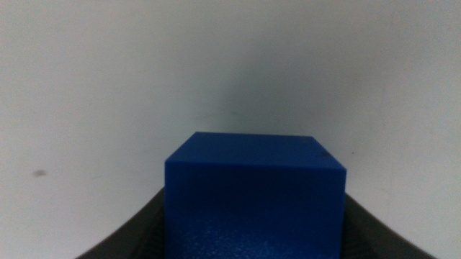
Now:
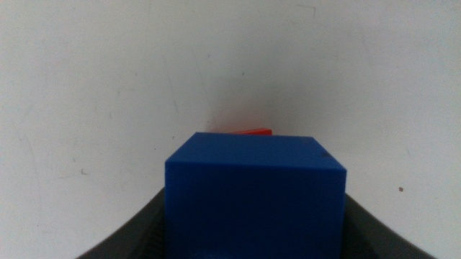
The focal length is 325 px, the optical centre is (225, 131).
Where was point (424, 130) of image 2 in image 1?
[78, 60]
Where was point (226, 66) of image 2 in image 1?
out of view
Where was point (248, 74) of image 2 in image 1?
out of view
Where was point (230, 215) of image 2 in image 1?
moved
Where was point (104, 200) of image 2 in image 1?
out of view
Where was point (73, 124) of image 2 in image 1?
out of view
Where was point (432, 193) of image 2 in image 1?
[114, 157]
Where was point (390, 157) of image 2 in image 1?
[34, 112]
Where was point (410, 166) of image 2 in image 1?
[69, 121]
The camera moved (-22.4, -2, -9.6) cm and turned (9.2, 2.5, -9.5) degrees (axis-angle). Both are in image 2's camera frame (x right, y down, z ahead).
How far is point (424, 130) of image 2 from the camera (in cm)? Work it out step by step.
In image 1: (78, 60)
Lens distortion: small
Without the rotation = (78, 60) rotated by (-9.2, -2.5, 9.5) degrees = (74, 88)
Shift in x = 74 - 424 = -350 px
Pixels from centre = 74 - 225 = -151 px
Depth = (focal length · move right - pixels from centre · move ahead) / shift = (325 · (-22.4) - (-151) · (-9.6)) / (-350) = (-7280 - 1449.6) / (-350) = -8729.6 / (-350) = 24.9 cm
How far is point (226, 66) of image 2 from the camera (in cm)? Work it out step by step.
In image 1: out of view, so can't triangulate
Depth by eye ≈ 24.6 cm
